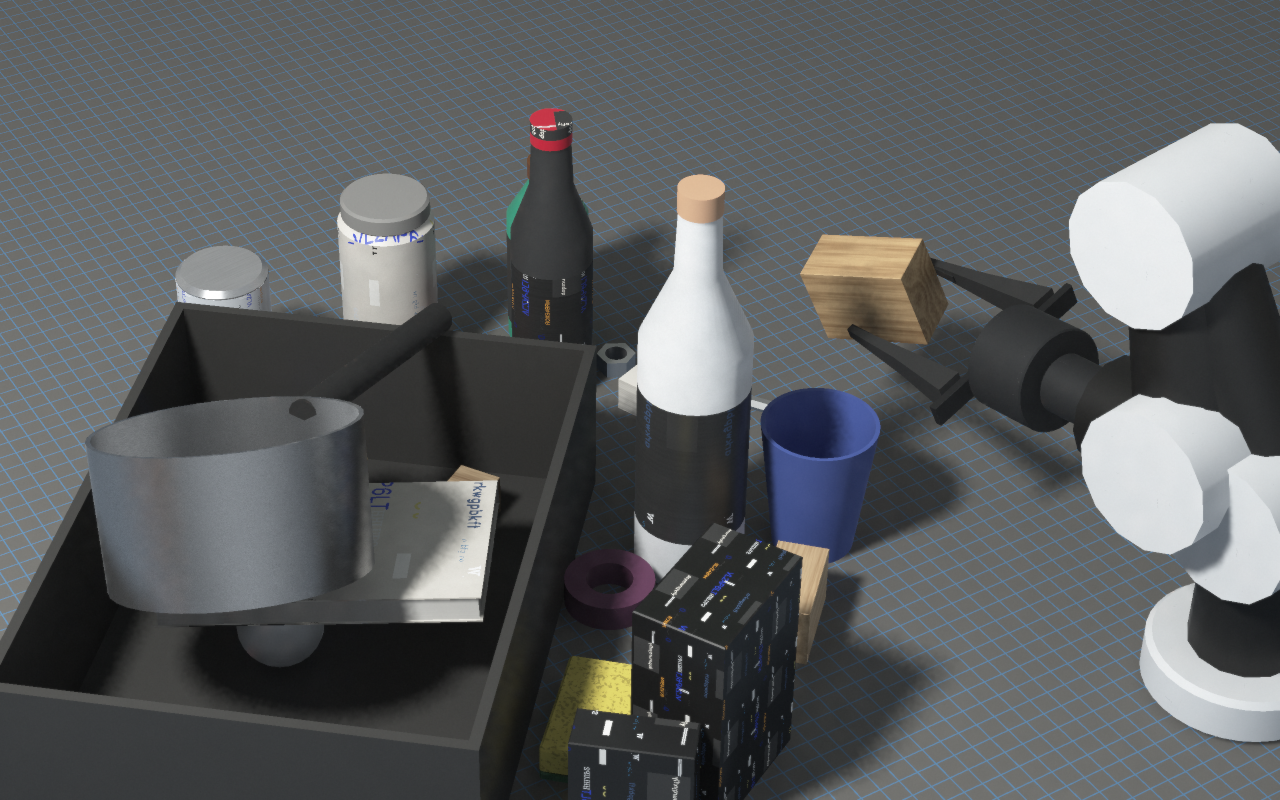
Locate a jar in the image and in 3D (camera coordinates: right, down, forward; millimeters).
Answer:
(386, 249), at (-182, -108, 1891)

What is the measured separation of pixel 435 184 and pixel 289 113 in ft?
0.57

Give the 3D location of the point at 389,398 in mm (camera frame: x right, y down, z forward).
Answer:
(-178, -1, 1867)

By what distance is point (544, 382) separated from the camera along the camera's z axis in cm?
183.7

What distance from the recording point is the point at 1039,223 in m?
2.17

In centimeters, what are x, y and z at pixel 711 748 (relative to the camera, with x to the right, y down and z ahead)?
(4.3, 20.9, 157.7)

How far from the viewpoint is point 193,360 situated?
6.150ft

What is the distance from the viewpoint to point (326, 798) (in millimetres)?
1548

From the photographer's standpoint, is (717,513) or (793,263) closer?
(717,513)

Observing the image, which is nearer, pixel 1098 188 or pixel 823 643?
pixel 1098 188

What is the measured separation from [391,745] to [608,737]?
13.2cm

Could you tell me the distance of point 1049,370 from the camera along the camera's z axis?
5.624 ft

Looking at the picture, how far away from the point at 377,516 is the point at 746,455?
0.25 metres

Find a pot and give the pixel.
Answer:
(245,499)

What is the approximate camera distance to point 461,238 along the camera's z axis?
2140 mm

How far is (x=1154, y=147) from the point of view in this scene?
89.32 inches

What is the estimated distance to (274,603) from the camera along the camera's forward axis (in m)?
1.56

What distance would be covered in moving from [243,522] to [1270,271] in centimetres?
95.4

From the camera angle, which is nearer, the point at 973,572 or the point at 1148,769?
the point at 1148,769
